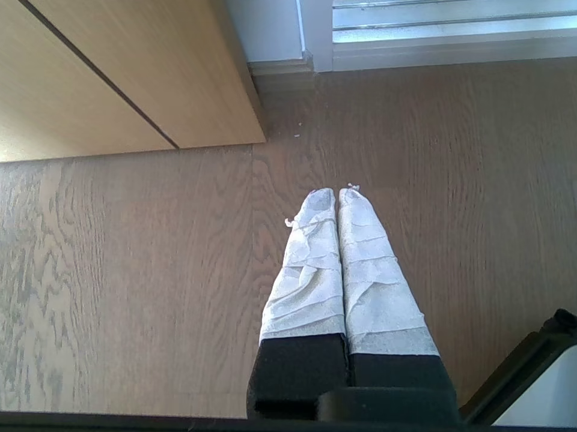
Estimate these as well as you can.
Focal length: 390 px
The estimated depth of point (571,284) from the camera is 60.1 centimeters.
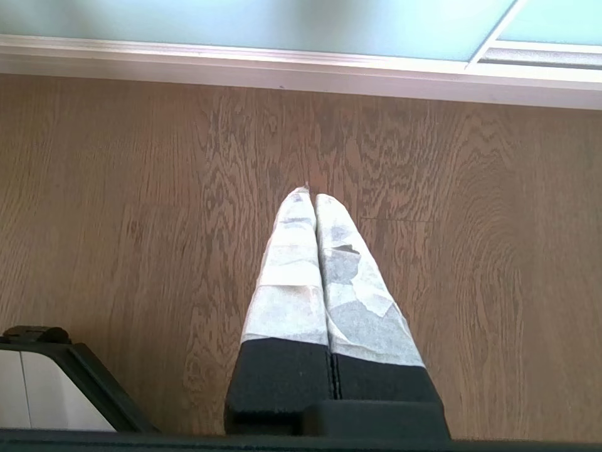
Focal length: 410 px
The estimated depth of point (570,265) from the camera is 66.9 centimeters.
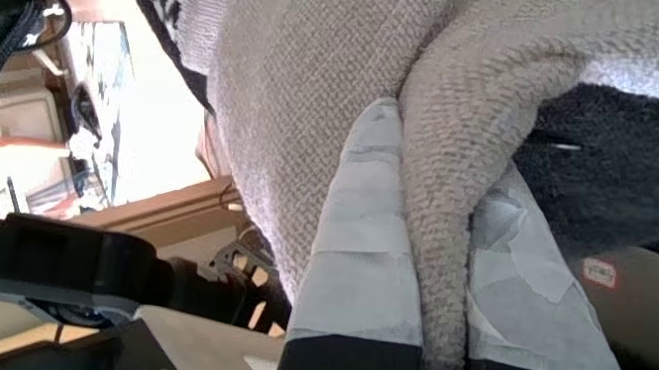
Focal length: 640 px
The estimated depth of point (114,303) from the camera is 57.7 centimeters.
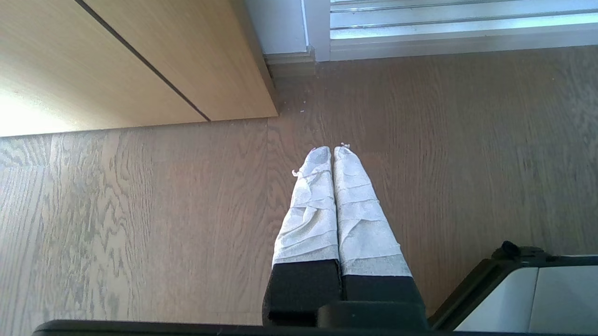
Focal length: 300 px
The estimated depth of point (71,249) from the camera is 66.7 centimeters.
